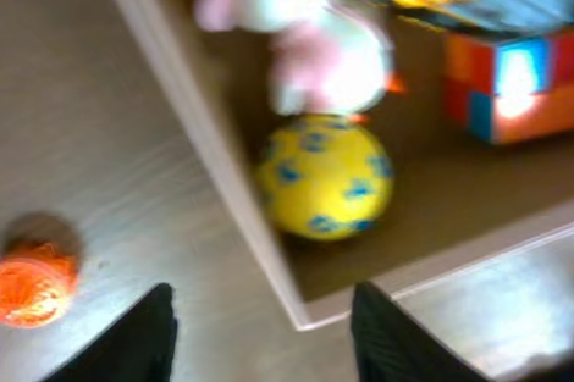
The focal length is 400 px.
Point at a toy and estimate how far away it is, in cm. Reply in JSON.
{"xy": [523, 81], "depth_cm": 19.0}
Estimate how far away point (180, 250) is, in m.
0.272
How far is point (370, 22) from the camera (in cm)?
18.8
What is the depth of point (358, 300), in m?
0.088
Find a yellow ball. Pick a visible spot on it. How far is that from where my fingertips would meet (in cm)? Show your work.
Where the fingertips would meet: at (264, 303), depth ≈ 9.5 cm
Yellow ball: at (324, 175), depth ≈ 18.3 cm
Forward = object depth - fingertip depth = 18.3 - 9.5 = 8.8 cm
Right of the fingertips ≈ 2.7 cm
Down from the fingertips ≈ -2.8 cm
Distance = √(forward² + right² + down²) = √(8.8² + 2.7² + (-2.8)²) = 9.6 cm
